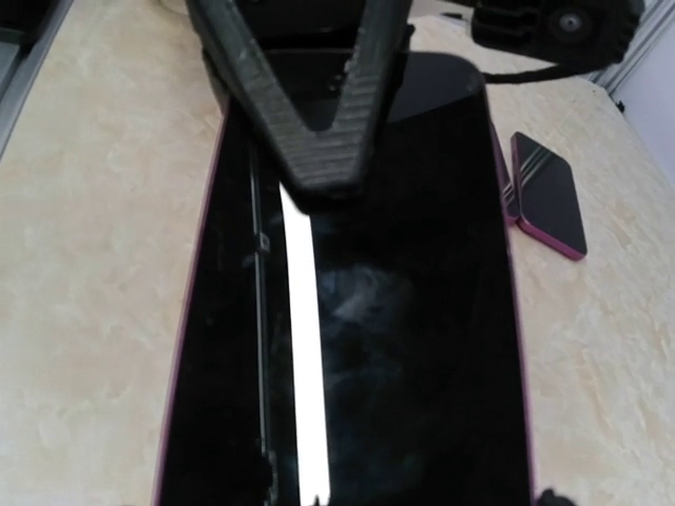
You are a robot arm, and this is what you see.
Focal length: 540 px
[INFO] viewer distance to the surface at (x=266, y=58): 141 millimeters.
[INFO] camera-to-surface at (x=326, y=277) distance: 113 millimeters.
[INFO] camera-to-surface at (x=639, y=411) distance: 342 millimeters.
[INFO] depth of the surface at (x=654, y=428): 337 millimeters.
